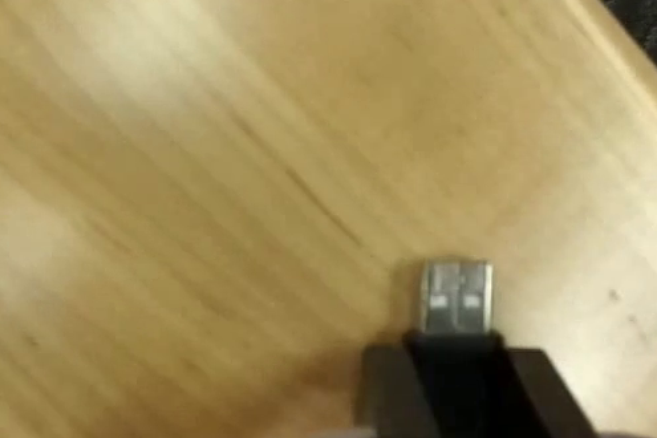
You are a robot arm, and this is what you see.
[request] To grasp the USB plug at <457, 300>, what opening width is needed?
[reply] 1.3 cm
